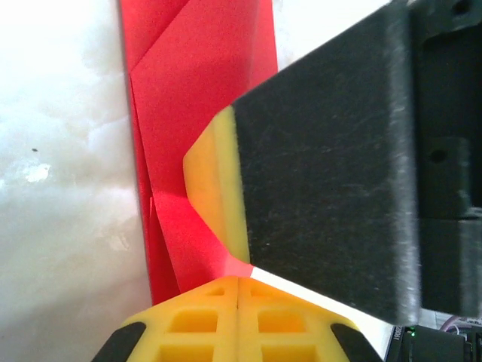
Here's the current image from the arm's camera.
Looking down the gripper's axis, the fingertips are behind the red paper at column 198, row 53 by 2.2 in.
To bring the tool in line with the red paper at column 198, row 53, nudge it left.
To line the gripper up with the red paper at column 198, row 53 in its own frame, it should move 0.6 in left and 2.6 in up.
